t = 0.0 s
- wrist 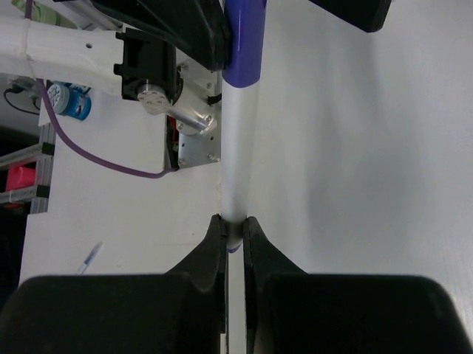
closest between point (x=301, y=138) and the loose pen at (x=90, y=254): point (x=301, y=138)
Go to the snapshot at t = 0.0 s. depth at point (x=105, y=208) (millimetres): 582
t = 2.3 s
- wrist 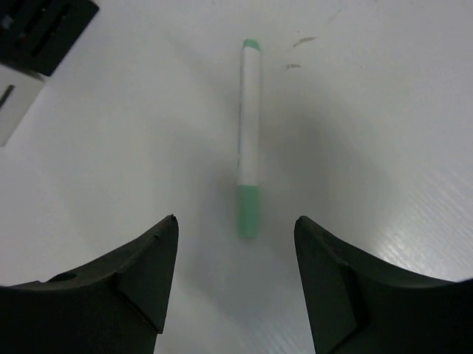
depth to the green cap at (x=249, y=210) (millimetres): 179
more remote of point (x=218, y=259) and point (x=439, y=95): point (x=218, y=259)
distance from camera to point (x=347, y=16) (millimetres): 172
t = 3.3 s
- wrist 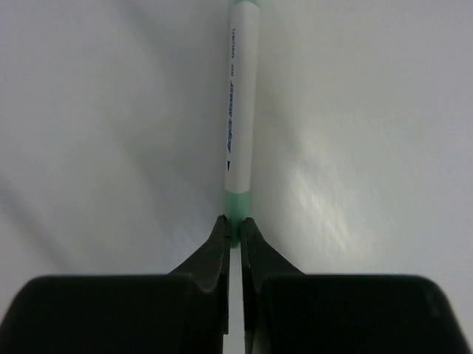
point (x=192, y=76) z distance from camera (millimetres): 142
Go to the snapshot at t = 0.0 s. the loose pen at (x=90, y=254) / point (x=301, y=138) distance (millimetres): 474
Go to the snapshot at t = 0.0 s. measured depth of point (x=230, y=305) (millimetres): 409
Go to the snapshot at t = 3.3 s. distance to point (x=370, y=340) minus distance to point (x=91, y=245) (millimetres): -133
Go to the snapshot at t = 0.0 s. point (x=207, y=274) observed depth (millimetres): 77
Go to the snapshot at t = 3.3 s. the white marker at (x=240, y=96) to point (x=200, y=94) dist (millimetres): 24
